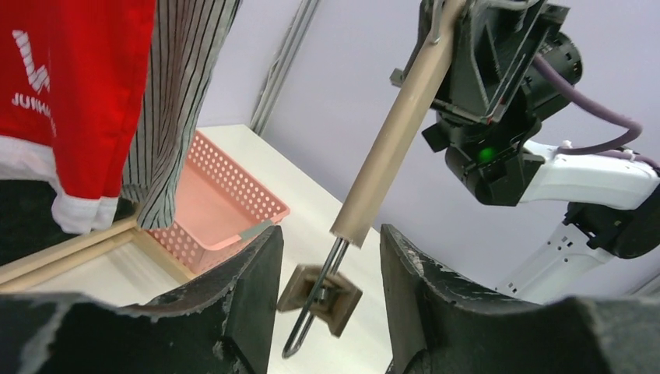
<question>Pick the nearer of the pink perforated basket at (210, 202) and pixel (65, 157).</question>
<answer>Between the pink perforated basket at (210, 202) and pixel (65, 157), the lens is nearest to pixel (65, 157).</answer>
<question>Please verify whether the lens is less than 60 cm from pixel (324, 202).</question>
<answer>No</answer>
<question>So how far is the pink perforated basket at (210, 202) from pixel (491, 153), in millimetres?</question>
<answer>Pixel (491, 153) lies at a distance from the pink perforated basket at (210, 202) of about 533 mm.</answer>
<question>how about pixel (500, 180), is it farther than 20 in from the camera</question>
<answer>No</answer>
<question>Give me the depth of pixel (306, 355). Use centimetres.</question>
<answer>In this image, the depth of pixel (306, 355) is roughly 50.0 cm.</answer>
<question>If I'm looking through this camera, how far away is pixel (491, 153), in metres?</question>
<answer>The depth of pixel (491, 153) is 0.310 m.</answer>
